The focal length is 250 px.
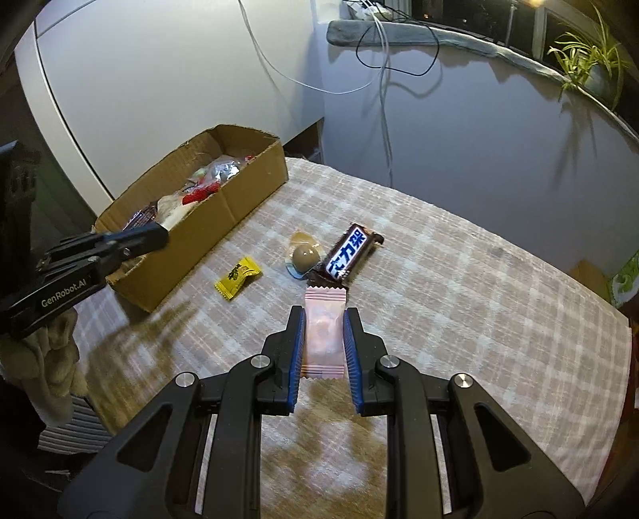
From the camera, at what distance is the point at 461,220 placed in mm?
258

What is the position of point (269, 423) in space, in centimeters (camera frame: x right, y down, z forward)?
(-4.1, 13.6, 15.9)

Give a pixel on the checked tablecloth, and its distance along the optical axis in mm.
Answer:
[459, 311], 197 mm

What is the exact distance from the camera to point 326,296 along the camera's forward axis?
130 mm

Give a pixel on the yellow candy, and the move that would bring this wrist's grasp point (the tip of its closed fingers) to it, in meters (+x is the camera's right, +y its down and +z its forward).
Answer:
[238,278], offset (-0.081, -0.012, 0.100)

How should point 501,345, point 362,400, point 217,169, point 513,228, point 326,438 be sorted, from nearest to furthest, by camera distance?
point 362,400 → point 326,438 → point 501,345 → point 217,169 → point 513,228

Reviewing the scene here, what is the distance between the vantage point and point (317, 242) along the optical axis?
25.3 cm

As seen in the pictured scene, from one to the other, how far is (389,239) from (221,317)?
18.8 cm

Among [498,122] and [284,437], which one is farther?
[498,122]

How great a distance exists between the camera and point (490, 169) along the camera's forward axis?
0.508 metres

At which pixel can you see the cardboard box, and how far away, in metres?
(224, 208), 0.250 metres

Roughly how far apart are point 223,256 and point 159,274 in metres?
0.076

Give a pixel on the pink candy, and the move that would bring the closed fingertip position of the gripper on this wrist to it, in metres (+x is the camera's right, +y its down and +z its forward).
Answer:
(323, 335), offset (0.000, 0.004, -0.012)

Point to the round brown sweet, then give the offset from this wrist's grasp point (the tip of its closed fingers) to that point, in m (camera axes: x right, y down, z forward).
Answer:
(305, 255), offset (-0.016, -0.034, 0.105)

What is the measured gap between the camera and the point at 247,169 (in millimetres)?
249

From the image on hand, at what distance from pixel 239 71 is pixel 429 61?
16.96 inches

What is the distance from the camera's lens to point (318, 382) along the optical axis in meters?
0.179

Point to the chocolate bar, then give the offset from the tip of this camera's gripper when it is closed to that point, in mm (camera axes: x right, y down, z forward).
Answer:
(348, 255), offset (24, -34, 93)

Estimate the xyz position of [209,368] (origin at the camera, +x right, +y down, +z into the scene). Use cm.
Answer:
(-10.0, 10.4, 18.7)

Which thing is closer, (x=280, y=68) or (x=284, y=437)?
(x=284, y=437)

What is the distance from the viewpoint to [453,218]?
26.1 cm

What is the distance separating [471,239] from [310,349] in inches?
8.81

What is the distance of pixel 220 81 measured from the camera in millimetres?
371
